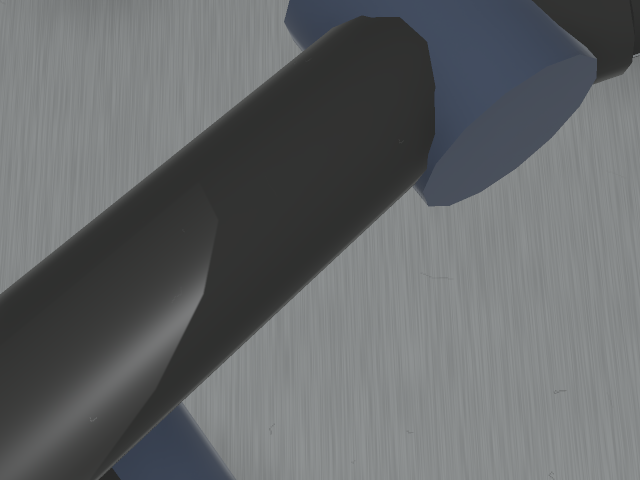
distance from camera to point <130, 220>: 18.2 inches
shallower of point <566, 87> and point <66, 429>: Point <66, 429>
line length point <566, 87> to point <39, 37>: 15.0 inches
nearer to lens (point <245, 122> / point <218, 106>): Point <245, 122>
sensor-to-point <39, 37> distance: 32.2 inches
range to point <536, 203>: 30.6 inches
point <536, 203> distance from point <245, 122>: 12.6 inches
